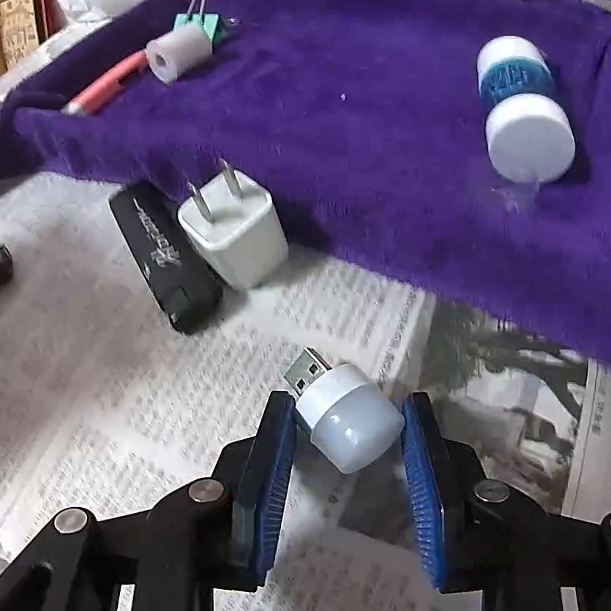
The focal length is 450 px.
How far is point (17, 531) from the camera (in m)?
0.10
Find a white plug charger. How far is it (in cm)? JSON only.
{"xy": [231, 224], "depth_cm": 13.7}
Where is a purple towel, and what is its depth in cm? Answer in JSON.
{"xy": [341, 91], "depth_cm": 21.8}
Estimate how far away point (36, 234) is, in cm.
18.1
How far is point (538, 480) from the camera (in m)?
0.11
